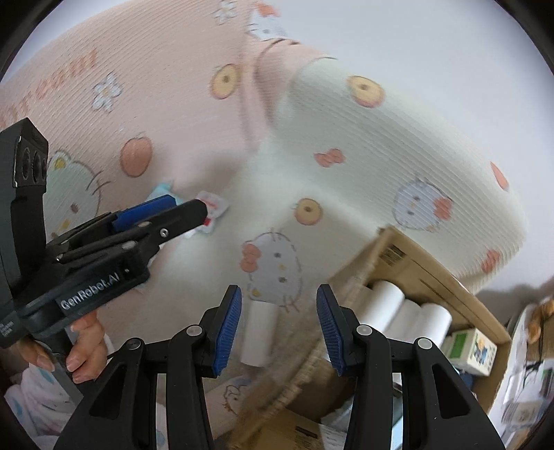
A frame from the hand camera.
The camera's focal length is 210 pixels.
- Let me know the depth of the spot at (116,222). I need it in cm. Round it. Don't use digits.
- Fourteen centimetres
- Between the spot at (362,227) and the spot at (223,407), which is nearer the lens?
- The spot at (223,407)
- The spot at (433,172): how much farther than the spot at (438,338)? I need it in cm. Round it. Don't use digits.
- Nine centimetres
- The spot at (273,127) closer than the spot at (266,327)? (yes/no)
- No
- Compute the norm of the vector from the spot at (223,407) to the spot at (433,172). I need it in cm. Round it. Don't use digits.
- Forty-nine centimetres
